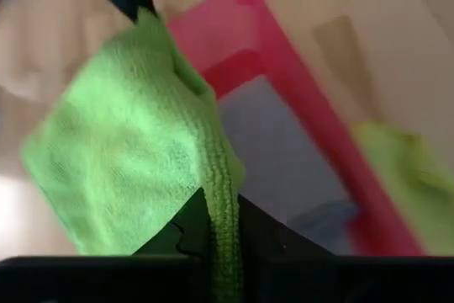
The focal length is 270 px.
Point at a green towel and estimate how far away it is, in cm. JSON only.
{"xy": [421, 185], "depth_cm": 18.5}
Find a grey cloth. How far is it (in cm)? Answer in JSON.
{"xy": [292, 185], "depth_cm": 21.3}
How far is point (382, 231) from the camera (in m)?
0.187
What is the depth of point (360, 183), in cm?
19.8
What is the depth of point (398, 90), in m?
0.203
